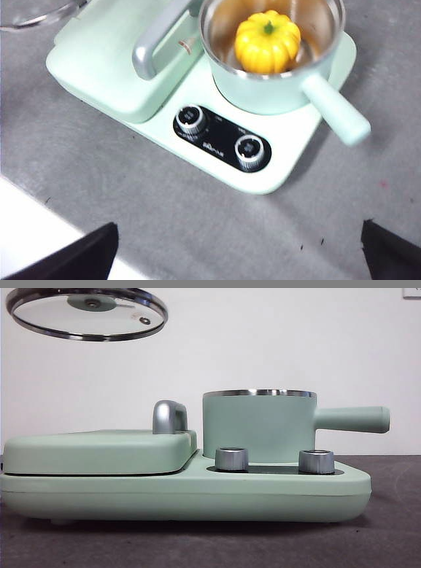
[request] Along the gripper's pointing direction, would the chrome handle seen at (157, 34) lie beyond a 60 centimetres advance? (yes/no)
[reply] no
[request] Please give the horizontal and the vertical move that line up the jaws with the chrome handle seen at (157, 34). (Unit: centimeters) Digits only. Use signs: + is right and down.
[reply] [-9.6, -6.2]
[request] What is the full left/right, up/down, forward/back move of the jaws toward the small steamer seen at (261, 95)? (Unit: centimeters) Digits only. Count right and down and forward as positive.
[reply] [2.4, 0.0, 26.1]
